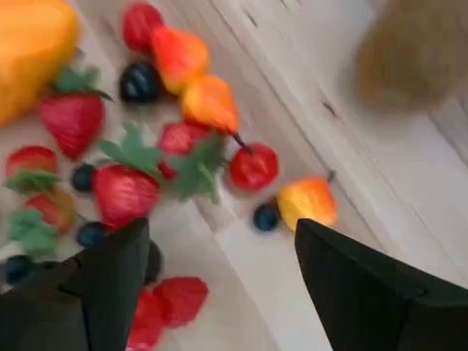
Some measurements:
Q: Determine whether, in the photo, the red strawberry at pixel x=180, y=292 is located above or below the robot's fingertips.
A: The red strawberry at pixel x=180, y=292 appears below the robot's fingertips in the photo.
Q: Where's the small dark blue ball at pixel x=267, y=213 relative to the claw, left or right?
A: Going by the photo, right.
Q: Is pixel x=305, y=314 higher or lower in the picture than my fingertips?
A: In the picture, pixel x=305, y=314 appears lower than the fingertips.
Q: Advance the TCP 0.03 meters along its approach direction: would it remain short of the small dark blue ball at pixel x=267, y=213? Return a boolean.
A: true
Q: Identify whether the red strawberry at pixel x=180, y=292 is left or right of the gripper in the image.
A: Should be left.
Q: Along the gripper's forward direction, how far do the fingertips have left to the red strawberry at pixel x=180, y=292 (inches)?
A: It's 1 inch.
